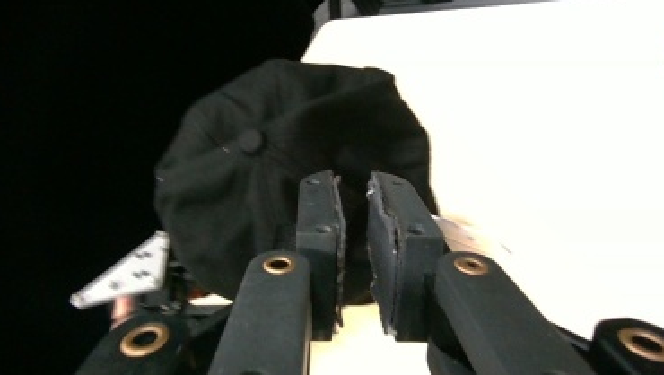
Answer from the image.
### What is the distance between the camera and point column 255, row 24?
1.327 m

### Calculate the distance from point column 42, row 304 to point column 246, row 11.
1.094 m

### Looking at this photo, what's the depth of point column 42, row 304?
1.084 m

### distance from camera to point column 349, row 323?
0.445 m

### distance from camera to point column 135, row 295?
0.333 m

### From this vantage point, how far off is point column 63, row 313?
1.127 m

### How far do you reckon point column 63, row 313 is from point column 349, row 323?
1.085 m

### Point column 36, row 343 and point column 255, row 24: distance?
1.202 m

